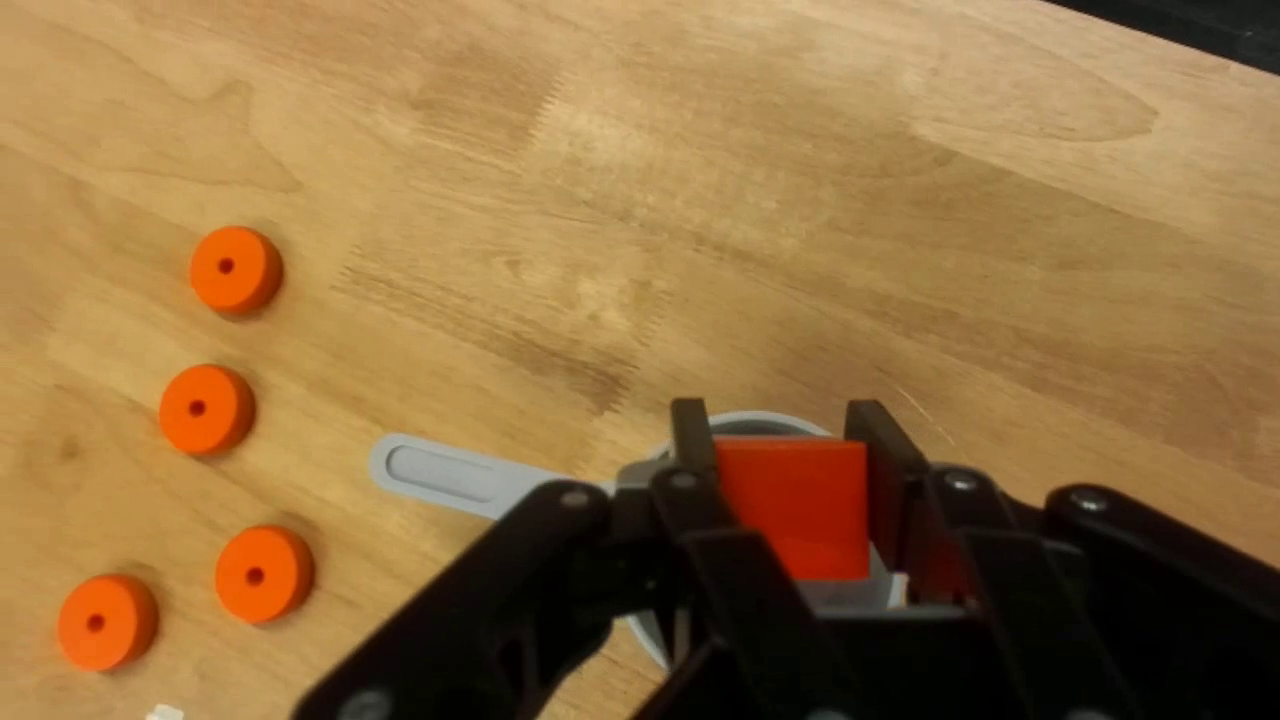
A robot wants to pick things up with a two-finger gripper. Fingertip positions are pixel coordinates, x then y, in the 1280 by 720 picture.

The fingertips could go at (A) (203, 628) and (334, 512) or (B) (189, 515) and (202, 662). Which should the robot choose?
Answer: A

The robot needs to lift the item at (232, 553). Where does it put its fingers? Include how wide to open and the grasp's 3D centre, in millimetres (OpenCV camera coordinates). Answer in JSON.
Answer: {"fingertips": [[262, 498], [281, 646]], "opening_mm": 59, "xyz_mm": [-150, 84, 296]}

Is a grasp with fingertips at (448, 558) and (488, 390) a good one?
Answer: Yes

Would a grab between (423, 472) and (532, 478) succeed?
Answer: No

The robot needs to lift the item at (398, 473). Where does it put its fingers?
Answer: [[462, 530], [492, 420]]

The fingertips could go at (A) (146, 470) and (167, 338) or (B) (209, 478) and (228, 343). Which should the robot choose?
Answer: B

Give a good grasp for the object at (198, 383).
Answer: [[200, 477], [224, 343]]

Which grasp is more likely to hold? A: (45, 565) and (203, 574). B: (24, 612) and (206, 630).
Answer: B

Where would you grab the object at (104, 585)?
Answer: [[106, 548], [122, 692]]

